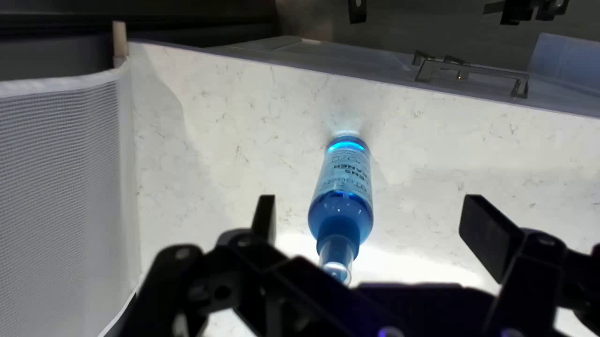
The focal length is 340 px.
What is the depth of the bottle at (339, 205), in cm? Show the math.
Physical span ~ 4.4 cm
Edge pixels: (312, 198), (373, 215)
Span in the image = sqrt((373 - 312)**2 + (215 - 198)**2) = 63 px
Distance from the camera = focal length * physical span / span in the image = 340 * 4.4 / 63 = 23.7 cm
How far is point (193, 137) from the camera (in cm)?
39.0
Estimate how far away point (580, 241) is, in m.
0.377
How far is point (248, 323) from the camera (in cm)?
11.0
